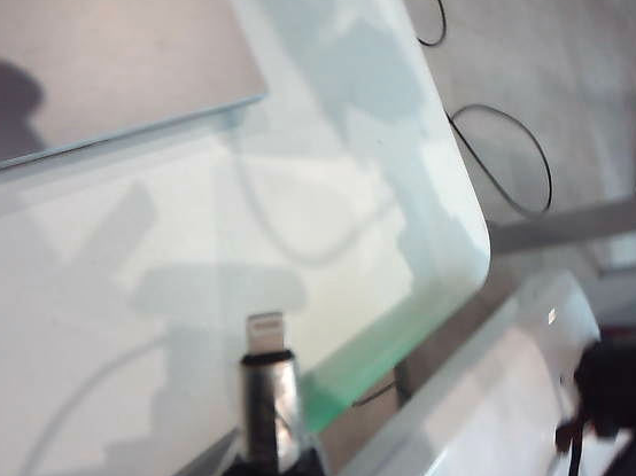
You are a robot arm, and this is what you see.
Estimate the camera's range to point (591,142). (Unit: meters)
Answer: 2.384
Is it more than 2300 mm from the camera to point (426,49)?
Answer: No.
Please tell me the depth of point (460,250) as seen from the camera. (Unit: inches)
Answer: 16.9
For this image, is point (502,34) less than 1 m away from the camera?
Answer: No.
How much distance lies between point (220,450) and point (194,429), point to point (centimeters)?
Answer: 1.9
